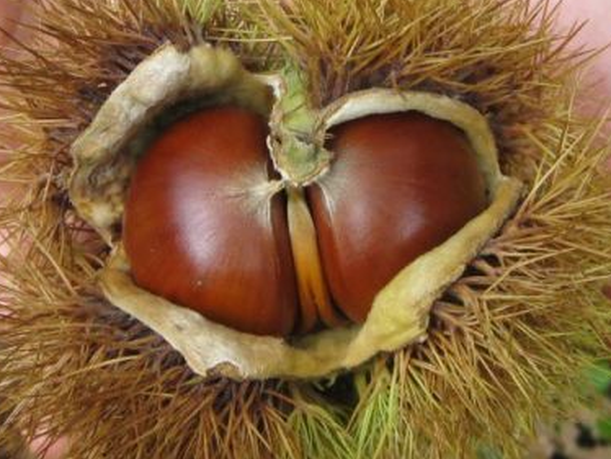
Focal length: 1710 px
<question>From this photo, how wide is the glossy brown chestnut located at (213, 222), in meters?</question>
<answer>Approx. 0.025 meters.</answer>
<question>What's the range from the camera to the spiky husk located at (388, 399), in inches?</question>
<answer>Approx. 10.4 inches.</answer>
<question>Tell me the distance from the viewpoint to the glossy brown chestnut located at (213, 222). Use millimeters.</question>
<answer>Approx. 259 millimeters.</answer>
